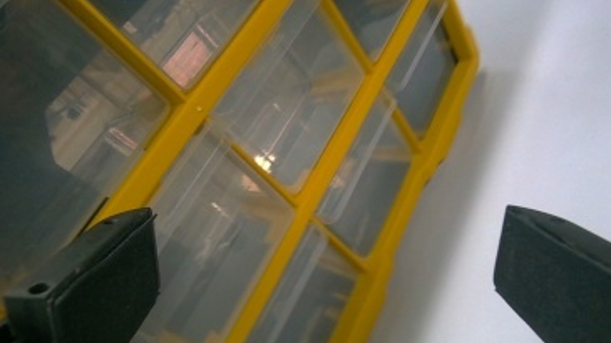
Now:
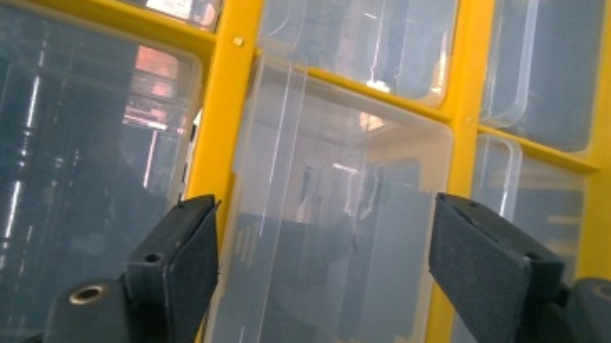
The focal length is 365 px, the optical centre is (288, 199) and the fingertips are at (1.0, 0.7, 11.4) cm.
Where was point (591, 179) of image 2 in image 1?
[362, 276]
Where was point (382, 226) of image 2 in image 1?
[230, 259]
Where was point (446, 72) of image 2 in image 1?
[306, 178]
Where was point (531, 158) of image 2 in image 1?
[334, 249]
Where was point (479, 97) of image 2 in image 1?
[318, 200]
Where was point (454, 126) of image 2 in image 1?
[297, 211]
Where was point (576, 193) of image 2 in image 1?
[351, 281]
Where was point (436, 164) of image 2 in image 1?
[278, 229]
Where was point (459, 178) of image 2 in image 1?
[287, 244]
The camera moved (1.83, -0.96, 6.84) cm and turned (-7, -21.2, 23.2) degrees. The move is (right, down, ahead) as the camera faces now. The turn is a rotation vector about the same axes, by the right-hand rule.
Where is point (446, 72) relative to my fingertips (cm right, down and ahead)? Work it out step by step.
In image 1: (306, 178)
Lens distortion: small, but the parallax is too slight for a reliable depth
Depth by eye ≈ 14.8 cm
Right of the camera = (x − centre x) × depth ÷ focal length = (446 − 288) × 14.8 ÷ 365 = 6.4 cm
Down from the camera = (y − centre y) × depth ÷ focal length = (72 − 199) × 14.8 ÷ 365 = -5.1 cm
Offset = (right, down, depth) − fingertips = (6.4, -5.1, 14.8) − (1.0, 0.7, 11.4) = (5.4, -5.8, 3.4) cm
Between the fingers? no
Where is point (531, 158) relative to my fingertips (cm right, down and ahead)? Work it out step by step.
In image 1: (334, 249)
Lens distortion: small
Corrected for the turn = (334, 249) rotated by (7, 21.2, -23.2) degrees = (490, 154)
Shift in x = 490 − 531 = -41 px
Pixels from centre = 490 − 288 = 202 px
Depth = (focal length × move right − pixels from centre × move ahead) ÷ shift = (365 × 1.83 − 202 × 6.84) ÷ (-41) = (667.95 − 1381.68) ÷ (-41) = -713.73 ÷ (-41) = 17.4 cm
Right of the camera = (x − centre x) × depth ÷ focal length = (531 − 288) × 17.4 ÷ 365 = 11.6 cm
Down from the camera = (y − centre y) × depth ÷ focal length = (158 − 199) × 17.4 ÷ 365 = -2.0 cm
Offset = (right, down, depth) − fingertips = (11.6, -2.0, 17.4) − (1.0, 0.7, 11.4) = (10.6, -2.7, 6.0) cm
Between the fingers? no
